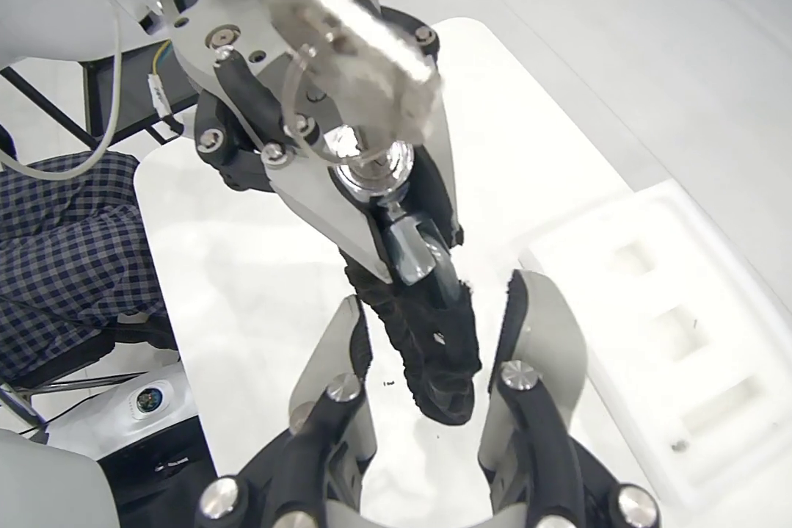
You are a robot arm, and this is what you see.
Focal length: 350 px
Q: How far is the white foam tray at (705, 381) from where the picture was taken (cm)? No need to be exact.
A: 35 cm.
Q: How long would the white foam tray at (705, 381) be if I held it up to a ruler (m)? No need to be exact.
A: 0.31 m.
